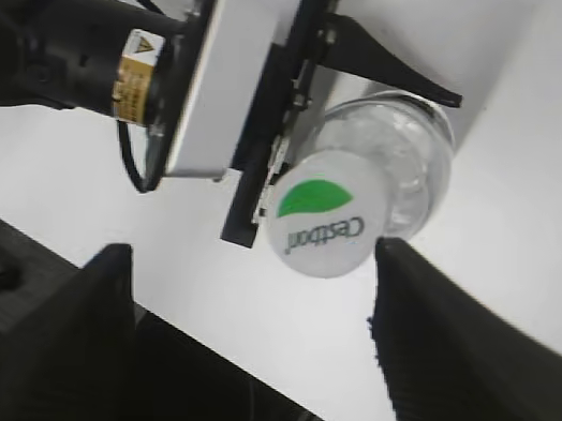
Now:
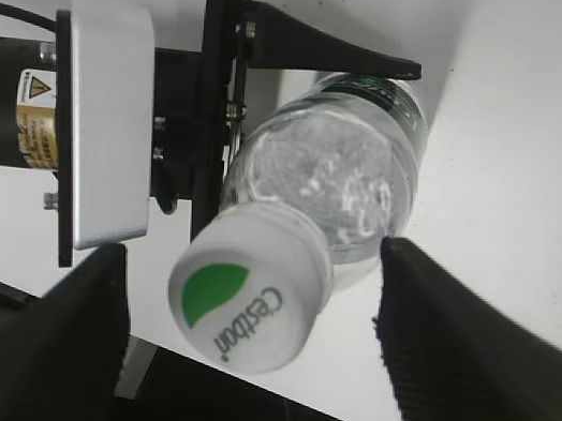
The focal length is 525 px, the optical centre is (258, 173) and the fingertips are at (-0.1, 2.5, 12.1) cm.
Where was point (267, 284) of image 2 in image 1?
[358, 214]
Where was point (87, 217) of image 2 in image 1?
[185, 150]
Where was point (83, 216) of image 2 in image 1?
[183, 148]
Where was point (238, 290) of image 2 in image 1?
[333, 209]
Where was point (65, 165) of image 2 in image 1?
[180, 102]
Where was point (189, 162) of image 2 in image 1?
[258, 132]
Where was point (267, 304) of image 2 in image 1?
[349, 228]
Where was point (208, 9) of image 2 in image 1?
[300, 12]
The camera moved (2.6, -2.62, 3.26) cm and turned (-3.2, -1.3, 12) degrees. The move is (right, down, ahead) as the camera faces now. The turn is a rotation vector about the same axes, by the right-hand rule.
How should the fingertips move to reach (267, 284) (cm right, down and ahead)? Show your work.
In image 1: (358, 214)
Lens distortion: small
Without the rotation = (358, 214) rotated by (3.2, 1.3, -12) degrees = (373, 162)
Parallax in y = 162 − 284 = -122 px
Pixels from centre = 162 − 173 = -11 px
Depth = (focal length × move down − pixels from centre × move ahead) ÷ parallax = (525 × (-2.62) − (-11) × 3.26) ÷ (-122) = (-1375.5 − (-35.86)) ÷ (-122) = -1339.64 ÷ (-122) = 11.0 cm
Right of the camera = (x − centre x) × depth ÷ focal length = (267 − 258) × 11.0 ÷ 525 = 0.2 cm
Down from the camera = (y − centre y) × depth ÷ focal length = (284 − 173) × 11.0 ÷ 525 = 2.3 cm
From the fingertips = (right, down, depth) − fingertips = (0.2, 2.3, 11.0) − (-0.1, 2.5, 12.1) = (0.3, -0.2, -1.1) cm
Between the fingers? yes
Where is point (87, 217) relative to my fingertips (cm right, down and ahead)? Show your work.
In image 1: (185, 150)
Lens distortion: small
Without the rotation = (185, 150) rotated by (3.2, 1.3, -12) degrees = (191, 135)
Parallax in x = 191 − 87 = 104 px
Pixels from centre = 191 − 258 = -67 px
Depth = (focal length × move right − pixels from centre × move ahead) ÷ parallax = (525 × 2.6 − (-67) × 3.26) ÷ 104 = (1365 − (-218.42)) ÷ 104 = 1583.42 ÷ 104 = 15.2 cm
Right of the camera = (x − centre x) × depth ÷ focal length = (87 − 258) × 15.2 ÷ 525 = -5.0 cm
Down from the camera = (y − centre y) × depth ÷ focal length = (217 − 173) × 15.2 ÷ 525 = 1.3 cm
From the fingertips = (right, down, depth) − fingertips = (-5.0, 1.3, 15.2) − (-0.1, 2.5, 12.1) = (-4.9, -1.2, 3.1) cm
Between the fingers? no
